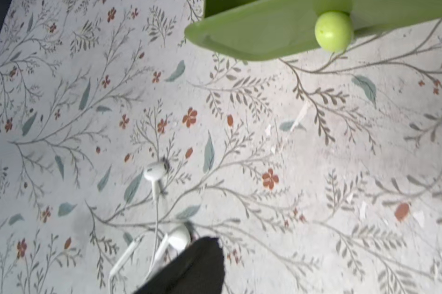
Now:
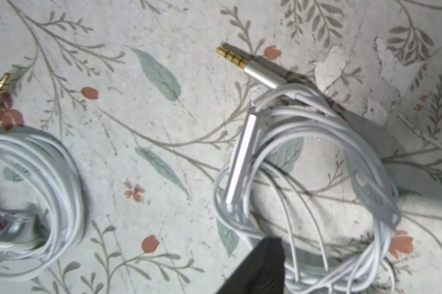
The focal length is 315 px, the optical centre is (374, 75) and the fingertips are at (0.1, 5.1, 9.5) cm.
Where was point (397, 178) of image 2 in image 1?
out of view
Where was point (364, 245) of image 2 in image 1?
out of view
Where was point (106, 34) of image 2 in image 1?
out of view
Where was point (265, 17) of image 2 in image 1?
out of view
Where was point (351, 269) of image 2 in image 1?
out of view
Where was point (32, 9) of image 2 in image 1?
[235, 287]
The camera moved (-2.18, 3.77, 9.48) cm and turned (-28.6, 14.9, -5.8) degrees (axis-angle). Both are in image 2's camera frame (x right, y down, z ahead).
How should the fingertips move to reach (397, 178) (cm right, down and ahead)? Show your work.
Same point in image 1: out of view, so can't triangulate
Estimated depth ≈ 12.4 cm
Right of the camera ≈ 0.9 cm
Down from the camera ≈ 3.8 cm
Offset = (right, down, depth) - fingertips = (0.9, 3.8, 12.4) - (0.1, 5.1, 9.5) = (0.8, -1.3, 2.9) cm
Would the fingertips close on that exact spot? no
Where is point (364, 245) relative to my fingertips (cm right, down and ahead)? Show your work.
Same point in image 1: out of view, so can't triangulate
Estimated depth ≈ 13.2 cm
Right of the camera ≈ -0.4 cm
Down from the camera ≈ 6.7 cm
Offset = (right, down, depth) - fingertips = (-0.4, 6.7, 13.2) - (0.1, 5.1, 9.5) = (-0.5, 1.6, 3.7) cm
Would the fingertips close on that exact spot? no
